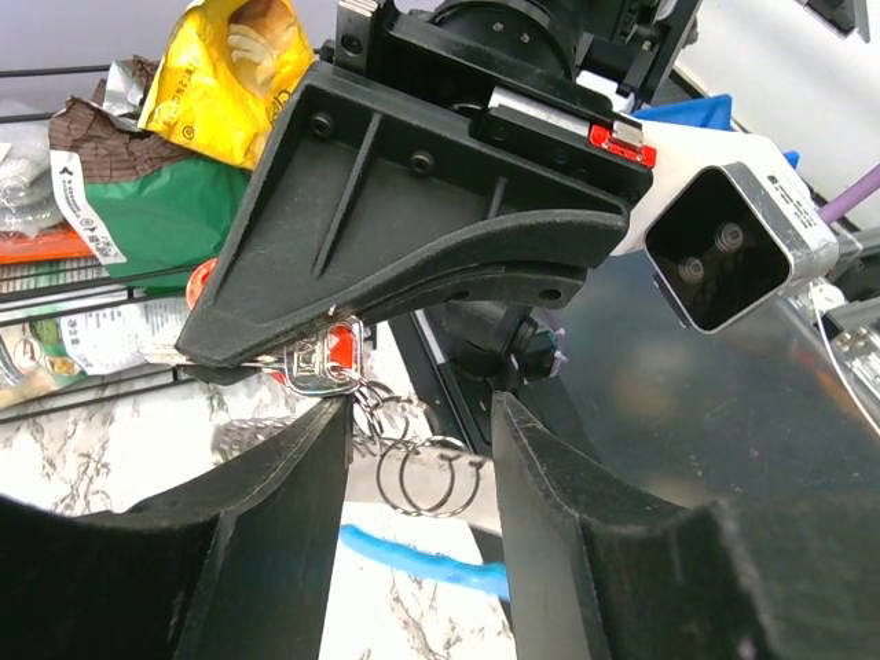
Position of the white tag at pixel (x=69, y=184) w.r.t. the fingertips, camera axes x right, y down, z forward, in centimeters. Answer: (-24.8, -12.2, 21.2)
